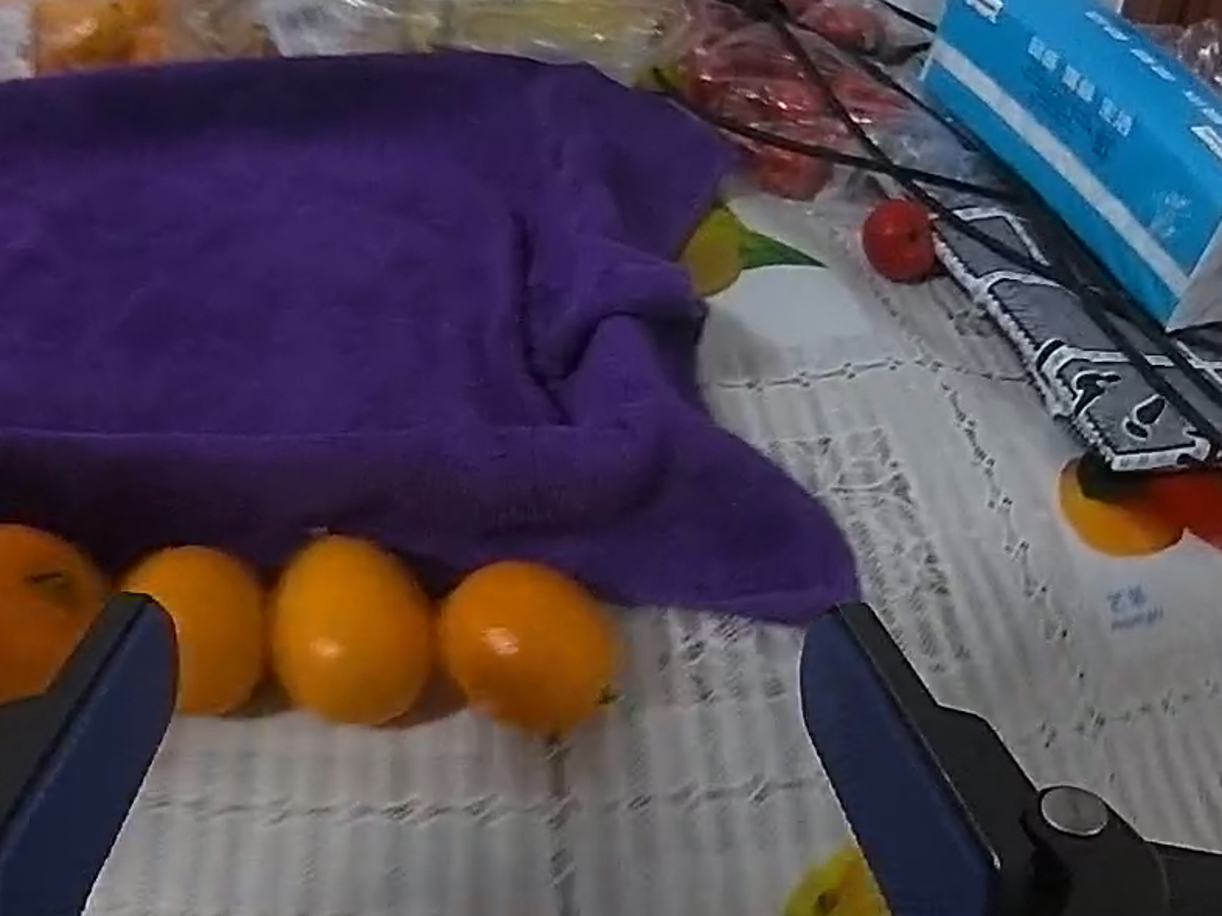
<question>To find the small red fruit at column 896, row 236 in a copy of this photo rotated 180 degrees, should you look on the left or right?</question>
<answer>left</answer>
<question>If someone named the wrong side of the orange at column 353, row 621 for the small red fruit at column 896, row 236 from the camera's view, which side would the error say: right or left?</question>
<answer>left</answer>
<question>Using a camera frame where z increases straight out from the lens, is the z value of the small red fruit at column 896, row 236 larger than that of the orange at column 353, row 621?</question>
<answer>yes</answer>
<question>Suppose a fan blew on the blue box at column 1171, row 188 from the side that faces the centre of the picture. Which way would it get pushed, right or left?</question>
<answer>right</answer>
